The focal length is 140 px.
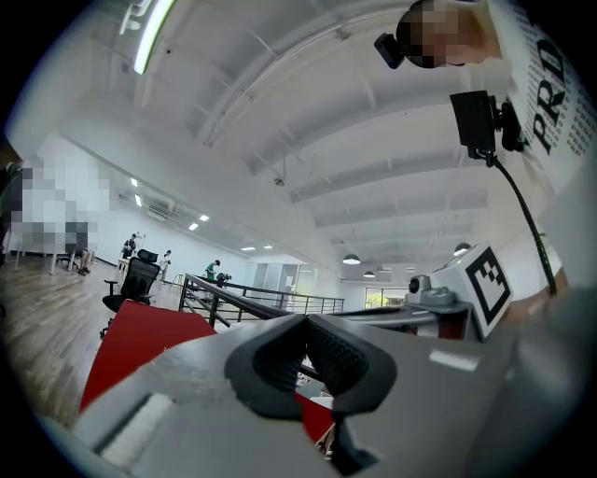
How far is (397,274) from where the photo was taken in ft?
16.199

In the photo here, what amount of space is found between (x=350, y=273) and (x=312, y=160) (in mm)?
4987

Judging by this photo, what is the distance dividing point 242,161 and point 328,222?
3079mm

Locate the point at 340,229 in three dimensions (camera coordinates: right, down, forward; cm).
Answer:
(142.6, -46.5, 490.3)

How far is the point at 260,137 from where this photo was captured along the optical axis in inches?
84.78

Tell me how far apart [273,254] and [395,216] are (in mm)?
4491

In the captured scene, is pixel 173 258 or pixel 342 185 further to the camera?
pixel 173 258

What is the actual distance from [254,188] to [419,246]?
6.033m

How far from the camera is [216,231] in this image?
528.5 cm

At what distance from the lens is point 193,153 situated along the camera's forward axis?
1.912m

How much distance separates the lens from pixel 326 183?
3208 millimetres

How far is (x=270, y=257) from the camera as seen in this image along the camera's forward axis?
18.588 feet

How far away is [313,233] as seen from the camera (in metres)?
4.796

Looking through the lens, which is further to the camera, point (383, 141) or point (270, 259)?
point (270, 259)

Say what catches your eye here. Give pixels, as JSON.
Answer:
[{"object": "shirt", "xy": [546, 79]}]

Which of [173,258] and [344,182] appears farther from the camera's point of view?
[173,258]

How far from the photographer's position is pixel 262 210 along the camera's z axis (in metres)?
3.225

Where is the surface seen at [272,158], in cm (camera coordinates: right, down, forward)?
(-55.2, -165.4, 250.3)
